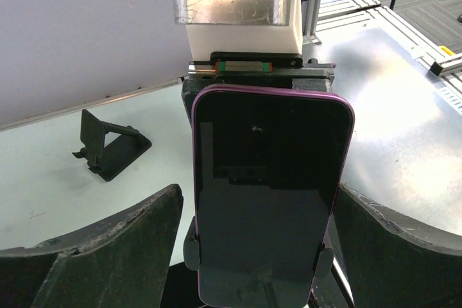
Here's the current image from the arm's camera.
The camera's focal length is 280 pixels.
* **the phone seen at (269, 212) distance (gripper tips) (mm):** 17
